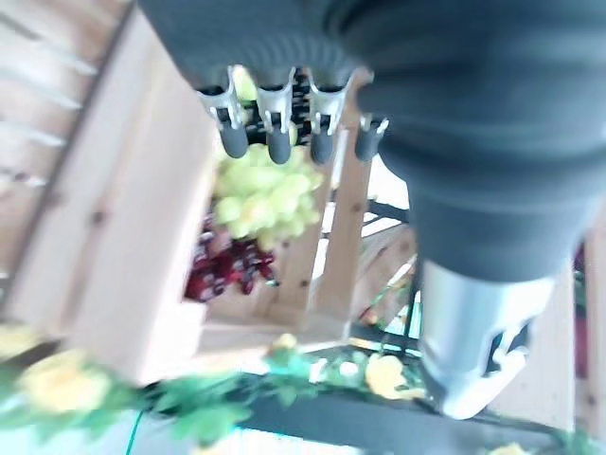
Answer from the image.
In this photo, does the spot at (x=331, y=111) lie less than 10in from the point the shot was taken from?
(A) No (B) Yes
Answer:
B
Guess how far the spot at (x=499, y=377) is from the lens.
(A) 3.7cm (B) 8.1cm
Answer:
B
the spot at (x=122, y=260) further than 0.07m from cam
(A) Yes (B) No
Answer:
A
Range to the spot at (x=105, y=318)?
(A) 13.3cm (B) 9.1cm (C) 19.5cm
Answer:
A
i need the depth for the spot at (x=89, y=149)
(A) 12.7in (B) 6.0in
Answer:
B
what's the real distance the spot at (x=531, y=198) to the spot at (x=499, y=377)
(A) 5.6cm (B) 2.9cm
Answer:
A
